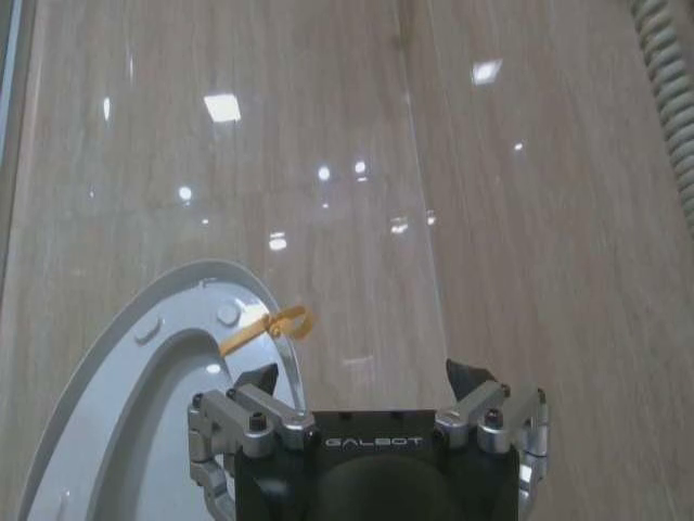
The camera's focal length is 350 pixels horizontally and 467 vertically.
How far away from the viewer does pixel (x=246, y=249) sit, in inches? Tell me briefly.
Pixel (x=246, y=249) has a depth from the camera of 33.3 in.
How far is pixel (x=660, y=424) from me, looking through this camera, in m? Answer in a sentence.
Relative to the camera, pixel (x=660, y=424) sits at a depth of 0.238 m.
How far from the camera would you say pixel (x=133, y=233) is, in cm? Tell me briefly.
The distance from the camera to pixel (x=133, y=233) is 85.9 cm.
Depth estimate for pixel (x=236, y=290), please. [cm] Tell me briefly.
The z-distance from the camera to pixel (x=236, y=290) is 58.1 cm.
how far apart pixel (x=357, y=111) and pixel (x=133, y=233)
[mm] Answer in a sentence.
The direct distance between pixel (x=357, y=111) and pixel (x=133, y=233) works out to 603 mm.
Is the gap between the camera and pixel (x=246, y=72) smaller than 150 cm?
Yes
